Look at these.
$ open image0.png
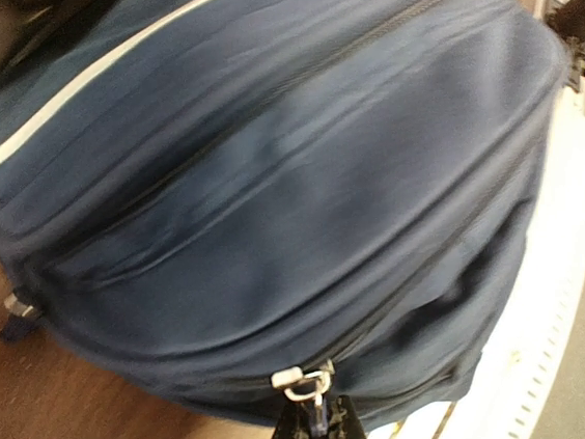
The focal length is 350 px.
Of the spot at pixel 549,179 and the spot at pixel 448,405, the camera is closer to the spot at pixel 448,405.
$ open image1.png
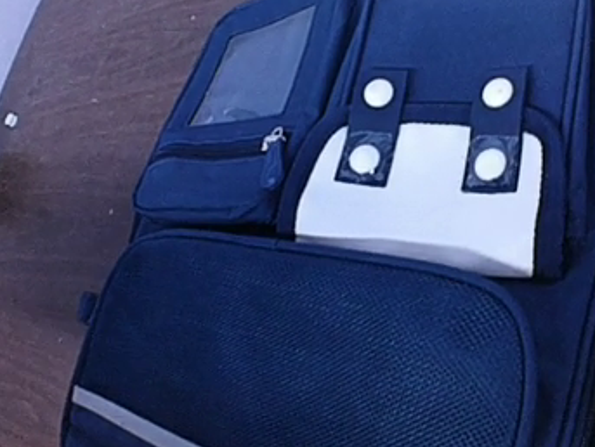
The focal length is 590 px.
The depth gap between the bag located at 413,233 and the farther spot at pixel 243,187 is 2.0 in.
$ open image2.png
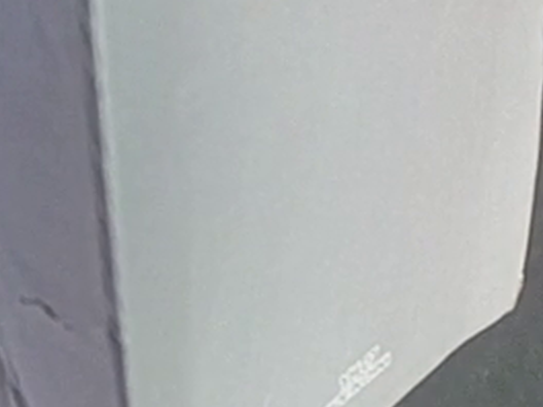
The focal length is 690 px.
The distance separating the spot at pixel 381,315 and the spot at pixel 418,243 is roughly 0.6 in.
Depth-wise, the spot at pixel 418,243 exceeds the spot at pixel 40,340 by 2.1 in.
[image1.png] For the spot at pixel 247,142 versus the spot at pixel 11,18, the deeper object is the spot at pixel 11,18.
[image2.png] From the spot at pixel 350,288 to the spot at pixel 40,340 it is 2.2 in.
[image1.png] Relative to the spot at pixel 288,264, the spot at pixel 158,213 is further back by 3.0 in.
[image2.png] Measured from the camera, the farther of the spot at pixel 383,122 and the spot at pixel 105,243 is the spot at pixel 383,122.
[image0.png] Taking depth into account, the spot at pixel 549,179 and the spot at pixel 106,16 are 12.8 in apart.
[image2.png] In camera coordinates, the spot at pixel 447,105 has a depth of 5.1 in.
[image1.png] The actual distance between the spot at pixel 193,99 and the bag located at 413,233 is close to 7.7 in.
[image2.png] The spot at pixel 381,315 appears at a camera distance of 5.1 in.
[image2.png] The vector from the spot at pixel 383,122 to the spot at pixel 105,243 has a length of 2.3 in.
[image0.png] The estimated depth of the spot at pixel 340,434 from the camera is 2.7 in.
